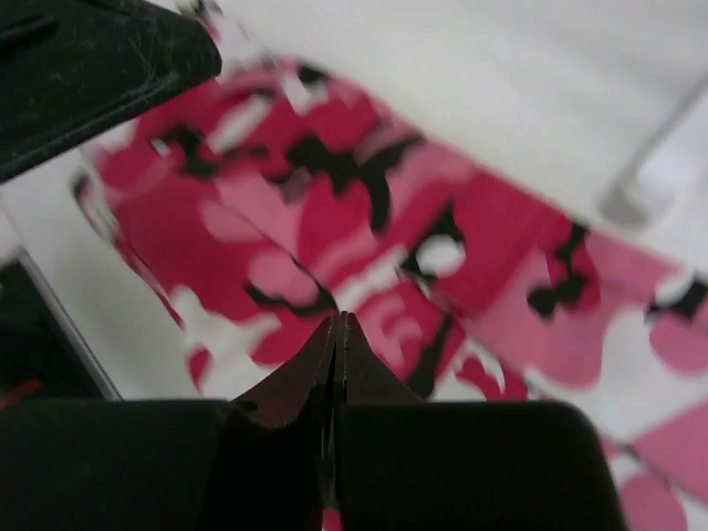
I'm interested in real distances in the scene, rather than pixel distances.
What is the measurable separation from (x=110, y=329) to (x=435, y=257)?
270 mm

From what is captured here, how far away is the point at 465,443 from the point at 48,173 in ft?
1.731

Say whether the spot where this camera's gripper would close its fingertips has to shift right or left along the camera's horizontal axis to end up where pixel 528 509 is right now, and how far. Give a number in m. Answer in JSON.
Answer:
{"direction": "right", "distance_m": 0.017}

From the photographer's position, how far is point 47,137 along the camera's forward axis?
0.099 meters

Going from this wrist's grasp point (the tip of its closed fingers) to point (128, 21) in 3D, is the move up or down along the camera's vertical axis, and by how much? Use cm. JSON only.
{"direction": "up", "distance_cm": 8.1}

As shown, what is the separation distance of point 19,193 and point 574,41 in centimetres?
52.6

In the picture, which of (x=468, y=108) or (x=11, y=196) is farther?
(x=11, y=196)

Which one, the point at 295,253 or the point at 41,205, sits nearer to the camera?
the point at 295,253

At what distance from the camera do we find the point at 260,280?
1.064 feet

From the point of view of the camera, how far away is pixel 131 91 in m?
0.108

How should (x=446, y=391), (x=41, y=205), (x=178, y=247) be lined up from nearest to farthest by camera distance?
(x=446, y=391), (x=178, y=247), (x=41, y=205)

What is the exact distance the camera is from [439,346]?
27.2cm

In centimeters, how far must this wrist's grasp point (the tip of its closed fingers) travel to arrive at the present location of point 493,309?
15.1

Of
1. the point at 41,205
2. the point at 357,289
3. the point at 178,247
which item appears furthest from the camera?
the point at 41,205

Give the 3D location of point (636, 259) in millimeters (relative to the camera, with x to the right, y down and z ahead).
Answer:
(168, -6, 259)

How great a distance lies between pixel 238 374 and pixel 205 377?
27mm

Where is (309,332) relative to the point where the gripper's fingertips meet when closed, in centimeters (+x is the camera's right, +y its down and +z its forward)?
(-2.7, 2.5, 15.2)

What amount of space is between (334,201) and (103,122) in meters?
0.225

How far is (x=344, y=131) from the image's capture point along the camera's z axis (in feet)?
1.130

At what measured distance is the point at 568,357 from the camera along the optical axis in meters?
0.248

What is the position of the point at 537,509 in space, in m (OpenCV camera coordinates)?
(0.012, 0.017, 0.030)

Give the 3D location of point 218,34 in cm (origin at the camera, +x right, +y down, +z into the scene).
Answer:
(-13.4, -22.8, 42.2)

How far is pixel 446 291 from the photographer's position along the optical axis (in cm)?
28.3

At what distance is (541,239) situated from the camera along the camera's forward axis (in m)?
0.276

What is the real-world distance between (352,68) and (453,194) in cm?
14.9

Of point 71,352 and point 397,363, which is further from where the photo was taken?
point 71,352

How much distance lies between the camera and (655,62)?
11.57 inches
